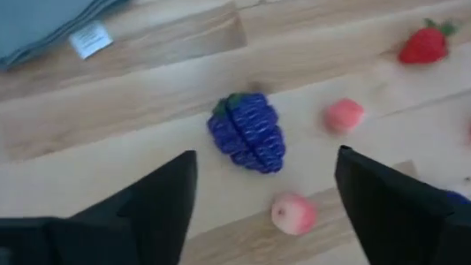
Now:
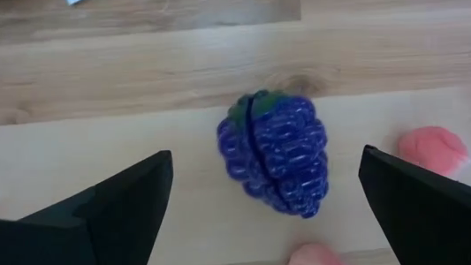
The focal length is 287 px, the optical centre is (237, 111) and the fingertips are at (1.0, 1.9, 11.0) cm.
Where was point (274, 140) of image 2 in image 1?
[246, 121]
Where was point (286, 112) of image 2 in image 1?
[250, 103]
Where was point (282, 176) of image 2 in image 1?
[255, 142]
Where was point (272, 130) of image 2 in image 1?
[244, 115]
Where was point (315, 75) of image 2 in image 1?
[264, 80]
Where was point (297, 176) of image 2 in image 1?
[264, 141]
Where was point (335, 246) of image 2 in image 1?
[301, 192]
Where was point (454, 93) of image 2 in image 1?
[353, 76]
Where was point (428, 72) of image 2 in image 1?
[334, 66]
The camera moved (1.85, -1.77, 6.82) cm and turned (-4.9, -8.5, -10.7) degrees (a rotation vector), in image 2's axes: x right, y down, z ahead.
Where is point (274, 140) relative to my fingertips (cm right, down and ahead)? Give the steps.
In image 1: (246, 121)
Lens distortion: small
Corrected for the turn = (246, 121) rotated by (4.9, 8.5, 10.7) degrees = (289, 102)
Shift in y = 102 − 140 = -38 px
Pixels from centre = 102 − 111 = -9 px
Depth = (focal length × move down − pixels from centre × move ahead) / shift = (287 × (-1.77) − (-9) × 6.82) / (-38) = (-507.99 − (-61.38)) / (-38) = -446.61 / (-38) = 11.8 cm
Right of the camera = (x − centre x) × depth / focal length = (274 − 237) × 11.8 / 287 = 1.5 cm
Down from the camera = (y − centre y) × depth / focal length = (140 − 111) × 11.8 / 287 = 1.2 cm
Offset = (right, down, depth) − fingertips = (1.5, 1.2, 11.8) − (1.0, 1.9, 11.0) = (0.5, -0.7, 0.8) cm
Between the fingers? maybe
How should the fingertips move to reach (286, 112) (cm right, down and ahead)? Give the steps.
In image 1: (250, 103)
Lens distortion: small
Corrected for the turn = (250, 103) rotated by (4.9, 8.5, 10.7) degrees = (297, 85)
Shift in y = 85 − 112 = -27 px
Pixels from centre = 85 − 111 = -26 px
Depth = (focal length × move down − pixels from centre × move ahead) / shift = (287 × (-1.77) − (-26) × 6.82) / (-27) = (-507.99 − (-177.32)) / (-27) = -330.67 / (-27) = 12.2 cm
Right of the camera = (x − centre x) × depth / focal length = (286 − 237) × 12.2 / 287 = 2.1 cm
Down from the camera = (y − centre y) × depth / focal length = (112 − 111) × 12.2 / 287 = 0.0 cm
Offset = (right, down, depth) − fingertips = (2.1, 0.0, 12.2) − (1.0, 1.9, 11.0) = (1.1, -1.9, 1.2) cm
Between the fingers? no
